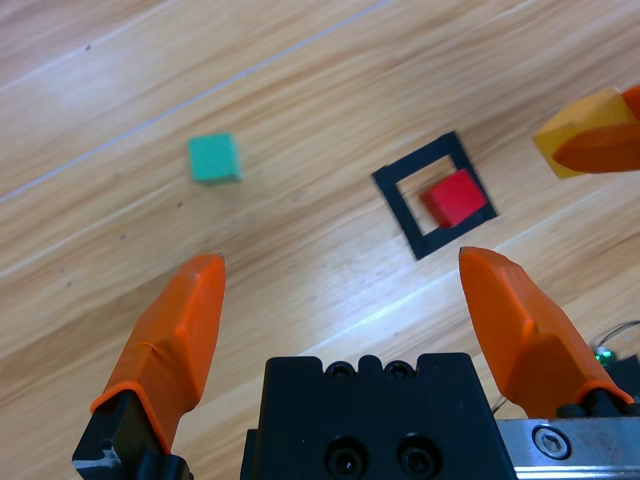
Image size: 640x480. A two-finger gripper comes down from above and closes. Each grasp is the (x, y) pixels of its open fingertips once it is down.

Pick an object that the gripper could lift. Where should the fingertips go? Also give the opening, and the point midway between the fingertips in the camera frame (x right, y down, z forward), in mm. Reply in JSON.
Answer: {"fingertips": [[429, 170], [473, 223]], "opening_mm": 71, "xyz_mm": [136, -47, 404]}

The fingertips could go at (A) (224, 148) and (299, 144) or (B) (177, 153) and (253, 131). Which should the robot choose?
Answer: B

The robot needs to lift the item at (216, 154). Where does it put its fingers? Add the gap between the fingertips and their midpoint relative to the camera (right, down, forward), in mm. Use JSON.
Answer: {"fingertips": [[188, 167], [250, 159]], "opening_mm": 63, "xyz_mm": [-100, -80, 395]}

